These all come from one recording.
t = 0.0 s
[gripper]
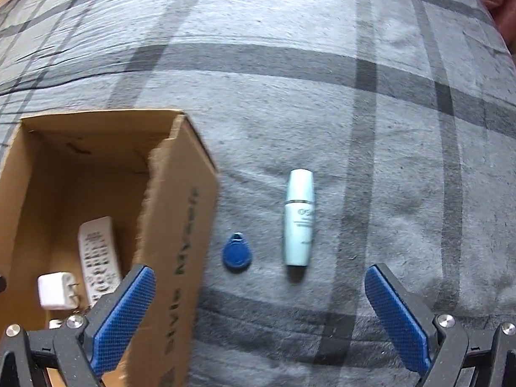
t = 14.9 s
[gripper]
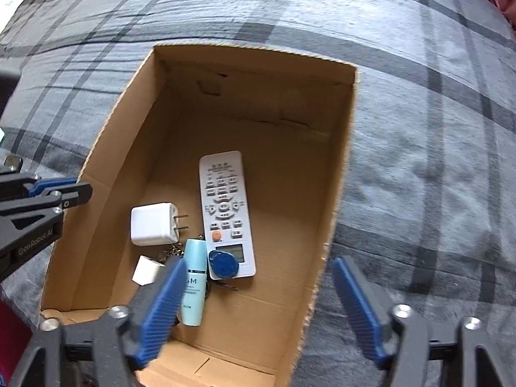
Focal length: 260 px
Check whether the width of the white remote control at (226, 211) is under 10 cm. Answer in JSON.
{"value": true}
